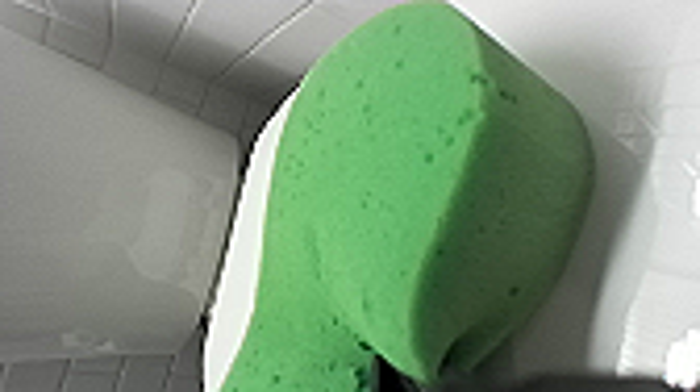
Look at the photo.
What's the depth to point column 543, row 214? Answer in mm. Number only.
109
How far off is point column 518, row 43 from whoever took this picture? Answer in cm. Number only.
15.8
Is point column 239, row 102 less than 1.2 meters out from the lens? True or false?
True.
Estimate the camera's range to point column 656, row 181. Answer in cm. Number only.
10.7
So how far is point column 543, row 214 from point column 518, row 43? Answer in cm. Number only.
8.9
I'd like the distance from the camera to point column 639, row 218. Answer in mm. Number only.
108
